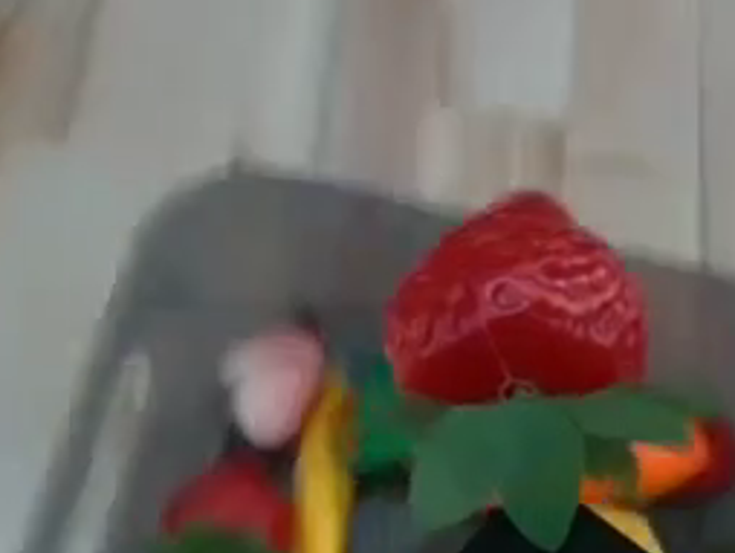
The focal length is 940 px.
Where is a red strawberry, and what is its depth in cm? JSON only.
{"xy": [230, 502], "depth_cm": 22.9}
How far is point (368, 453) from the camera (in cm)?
24.8
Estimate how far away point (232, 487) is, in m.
0.231
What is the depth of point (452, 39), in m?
0.318
